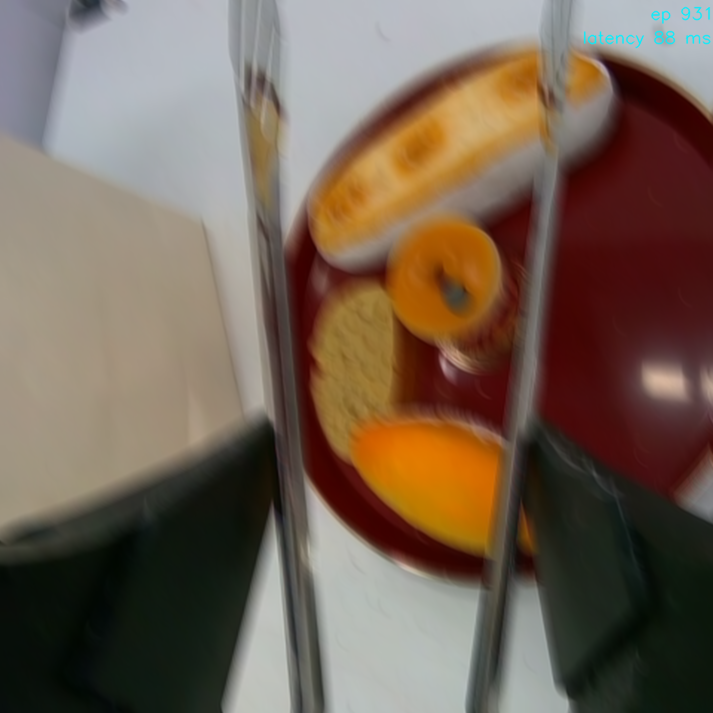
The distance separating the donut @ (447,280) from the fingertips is nineteen centimetres.
